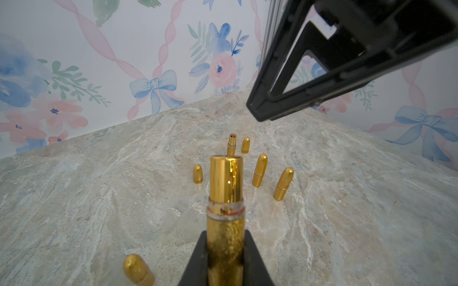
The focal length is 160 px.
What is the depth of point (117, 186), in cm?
30.4
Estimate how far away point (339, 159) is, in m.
0.404
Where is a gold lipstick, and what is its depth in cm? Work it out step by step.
Position in the image: (226, 207)
Edges: (206, 220), (244, 220)
Apparent span = 244 - 206 = 38 px
Actual span ≈ 1.7 cm
Distance = focal length * actual span / apparent span = 160 * 1.7 / 38 = 7.2 cm
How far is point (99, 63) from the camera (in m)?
0.383
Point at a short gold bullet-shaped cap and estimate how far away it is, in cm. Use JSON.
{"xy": [261, 165], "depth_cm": 29.6}
